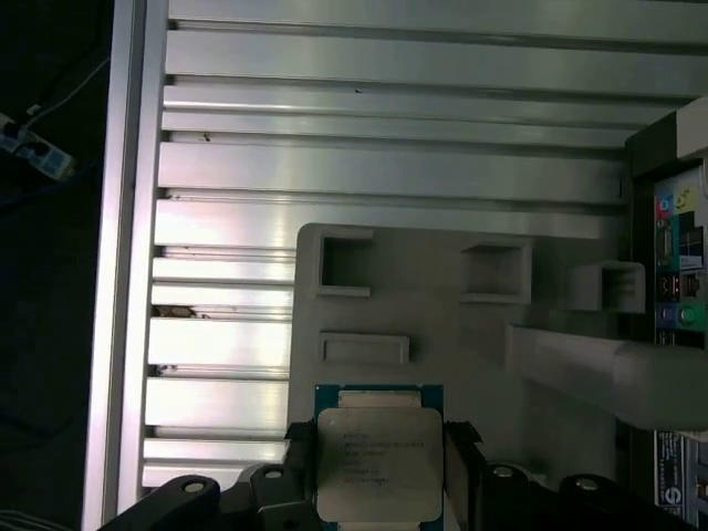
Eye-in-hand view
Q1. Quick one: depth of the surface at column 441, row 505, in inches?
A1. 5.6 in

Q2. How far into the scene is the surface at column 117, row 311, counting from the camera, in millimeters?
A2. 291 mm

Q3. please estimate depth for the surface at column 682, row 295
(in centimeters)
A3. 26.0 cm

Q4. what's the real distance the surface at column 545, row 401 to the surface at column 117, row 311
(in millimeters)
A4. 291 mm

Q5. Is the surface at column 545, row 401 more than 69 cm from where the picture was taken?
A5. No

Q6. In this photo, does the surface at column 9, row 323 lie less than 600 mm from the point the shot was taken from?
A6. No

